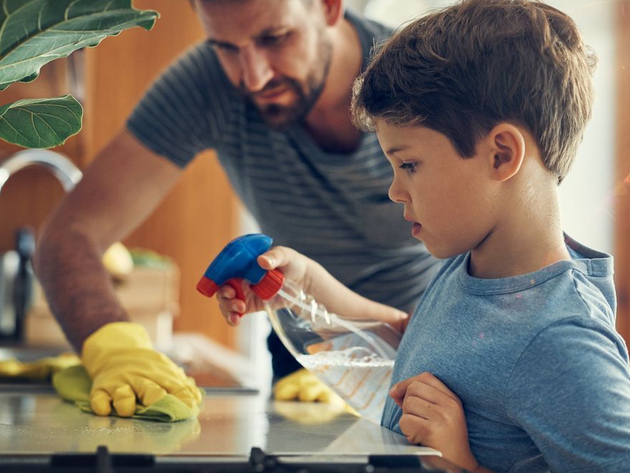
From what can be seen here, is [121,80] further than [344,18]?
Yes

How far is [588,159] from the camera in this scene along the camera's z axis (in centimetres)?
360

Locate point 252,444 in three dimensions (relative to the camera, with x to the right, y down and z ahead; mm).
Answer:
(-54, 180, 704)

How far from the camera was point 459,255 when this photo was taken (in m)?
0.95

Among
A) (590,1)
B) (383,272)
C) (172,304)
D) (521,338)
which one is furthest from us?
(590,1)

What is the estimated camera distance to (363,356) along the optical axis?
0.98 metres

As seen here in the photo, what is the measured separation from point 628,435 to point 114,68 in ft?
9.80

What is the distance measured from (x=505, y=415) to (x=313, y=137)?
826mm

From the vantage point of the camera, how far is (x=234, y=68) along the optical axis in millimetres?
1314

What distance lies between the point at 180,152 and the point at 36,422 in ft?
2.34

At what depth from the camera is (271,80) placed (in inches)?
51.8

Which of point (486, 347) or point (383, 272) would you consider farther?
point (383, 272)

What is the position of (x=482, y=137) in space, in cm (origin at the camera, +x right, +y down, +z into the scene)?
(16, -9, 77)

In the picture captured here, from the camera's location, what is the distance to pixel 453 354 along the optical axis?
0.75m

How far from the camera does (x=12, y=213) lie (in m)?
3.08

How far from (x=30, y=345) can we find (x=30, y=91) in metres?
0.89

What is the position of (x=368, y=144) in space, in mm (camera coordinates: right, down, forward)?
(91, -157, 1377)

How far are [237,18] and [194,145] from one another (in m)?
0.28

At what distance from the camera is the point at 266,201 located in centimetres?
148

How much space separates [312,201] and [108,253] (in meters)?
1.21

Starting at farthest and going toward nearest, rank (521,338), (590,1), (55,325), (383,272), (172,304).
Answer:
(590,1) → (172,304) → (55,325) → (383,272) → (521,338)

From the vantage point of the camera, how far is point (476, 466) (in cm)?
71
